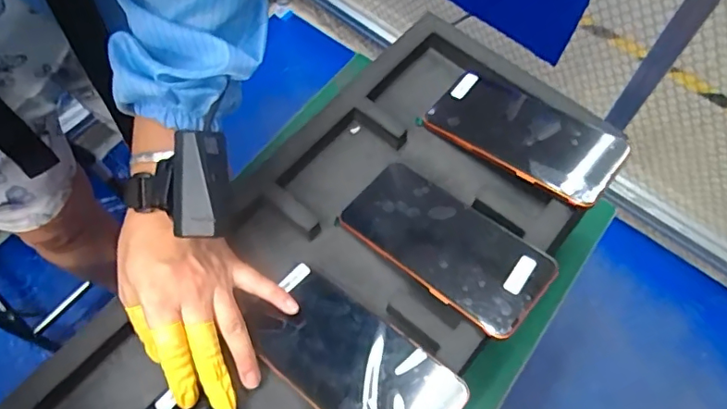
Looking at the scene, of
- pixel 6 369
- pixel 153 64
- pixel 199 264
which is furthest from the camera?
pixel 6 369

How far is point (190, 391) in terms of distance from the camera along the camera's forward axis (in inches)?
13.87

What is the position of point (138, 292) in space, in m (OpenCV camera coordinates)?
(-0.150, 0.059, 0.351)

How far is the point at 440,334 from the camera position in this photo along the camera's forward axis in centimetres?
38.7

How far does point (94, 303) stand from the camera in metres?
1.137

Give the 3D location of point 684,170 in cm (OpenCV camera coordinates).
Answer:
(60.7, -6.4, 99.5)

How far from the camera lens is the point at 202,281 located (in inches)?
14.06

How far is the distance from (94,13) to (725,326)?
3.860 feet

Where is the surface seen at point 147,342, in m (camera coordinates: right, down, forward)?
(-0.153, 0.098, 0.373)

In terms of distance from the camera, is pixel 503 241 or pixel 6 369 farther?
pixel 6 369

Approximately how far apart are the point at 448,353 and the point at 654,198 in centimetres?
83.9

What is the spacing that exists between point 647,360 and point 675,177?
1.166 ft

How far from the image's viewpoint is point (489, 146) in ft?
1.484

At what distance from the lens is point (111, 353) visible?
0.388 meters

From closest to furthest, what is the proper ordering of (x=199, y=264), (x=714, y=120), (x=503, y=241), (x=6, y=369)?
(x=199, y=264)
(x=503, y=241)
(x=714, y=120)
(x=6, y=369)

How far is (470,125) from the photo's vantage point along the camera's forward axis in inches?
18.35

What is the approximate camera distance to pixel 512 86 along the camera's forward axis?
18.75 inches

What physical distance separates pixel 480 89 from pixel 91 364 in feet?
1.277

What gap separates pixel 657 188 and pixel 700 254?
5.94 inches

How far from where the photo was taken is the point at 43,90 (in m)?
0.483

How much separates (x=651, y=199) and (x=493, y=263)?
80.0 centimetres

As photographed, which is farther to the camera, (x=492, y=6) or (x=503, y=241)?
(x=492, y=6)

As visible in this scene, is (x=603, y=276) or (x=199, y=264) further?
(x=603, y=276)
